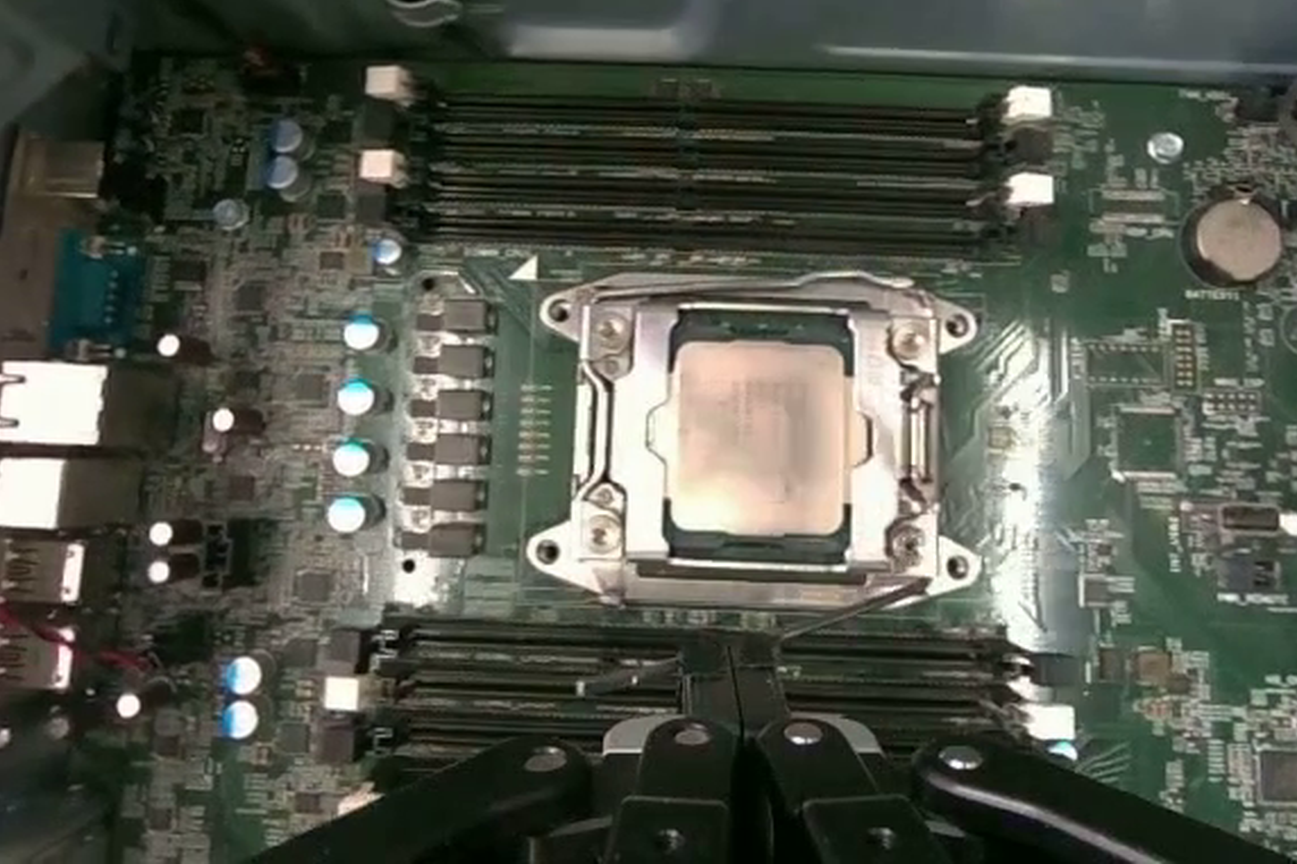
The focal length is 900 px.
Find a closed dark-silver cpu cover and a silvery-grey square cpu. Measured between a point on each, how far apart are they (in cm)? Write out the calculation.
Closed dark-silver cpu cover: at (923, 429), depth ≈ 20.5 cm
Silvery-grey square cpu: at (756, 443), depth ≈ 20.2 cm
Offset in the image plane ≈ 3.9 cm
Depth offset = 20.5 - 20.2 = 0.3 cm
Distance = √(offset in the image plane² + depth offset²) = √(3.9² + 0.3²) = 3.9 cm
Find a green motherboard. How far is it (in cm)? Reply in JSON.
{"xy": [1153, 434], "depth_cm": 21.1}
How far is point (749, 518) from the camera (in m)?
0.20
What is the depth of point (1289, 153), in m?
0.22
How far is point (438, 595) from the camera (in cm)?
20.5
